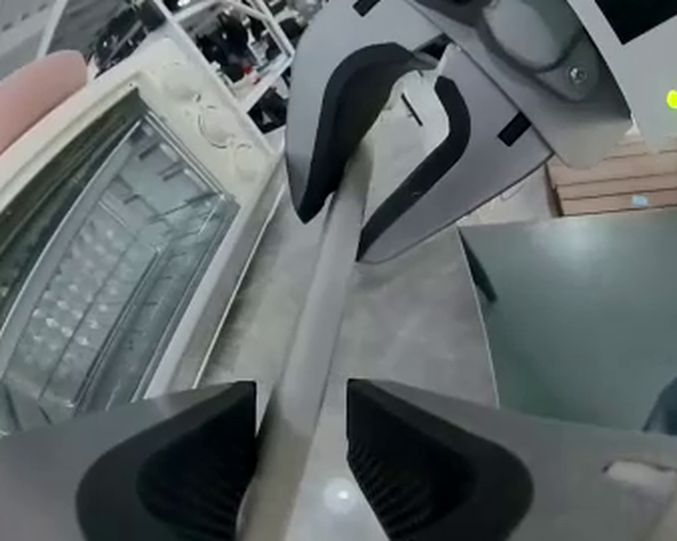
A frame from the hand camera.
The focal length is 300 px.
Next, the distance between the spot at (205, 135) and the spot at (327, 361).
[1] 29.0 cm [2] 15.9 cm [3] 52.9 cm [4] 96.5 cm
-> 1
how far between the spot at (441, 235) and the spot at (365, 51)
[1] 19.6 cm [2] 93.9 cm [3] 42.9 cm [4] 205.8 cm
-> 1
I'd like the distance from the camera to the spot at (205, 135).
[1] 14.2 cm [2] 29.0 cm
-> 2
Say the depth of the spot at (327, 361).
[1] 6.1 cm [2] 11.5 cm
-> 2
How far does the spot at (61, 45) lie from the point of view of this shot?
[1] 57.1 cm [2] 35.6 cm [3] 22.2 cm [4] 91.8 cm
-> 4
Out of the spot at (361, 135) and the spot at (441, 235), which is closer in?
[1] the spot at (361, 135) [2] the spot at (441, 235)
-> 1
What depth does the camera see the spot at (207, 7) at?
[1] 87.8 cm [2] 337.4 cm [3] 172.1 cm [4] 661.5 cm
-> 1
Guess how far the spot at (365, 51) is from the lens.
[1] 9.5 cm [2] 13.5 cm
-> 1
